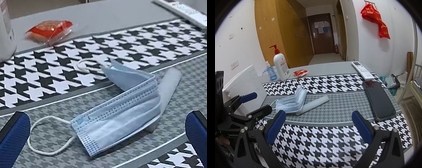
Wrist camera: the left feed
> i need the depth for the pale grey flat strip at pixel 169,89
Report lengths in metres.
Approx. 0.233 m.
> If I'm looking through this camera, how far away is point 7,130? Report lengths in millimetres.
Approx. 90 mm.
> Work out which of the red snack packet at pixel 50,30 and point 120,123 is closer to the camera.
Point 120,123.
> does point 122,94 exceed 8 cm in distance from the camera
Yes.
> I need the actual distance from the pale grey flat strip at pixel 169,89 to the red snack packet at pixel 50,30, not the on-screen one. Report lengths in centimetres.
Approx. 22.1 cm.
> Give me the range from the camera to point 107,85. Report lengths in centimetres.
Approx. 25.5 cm.
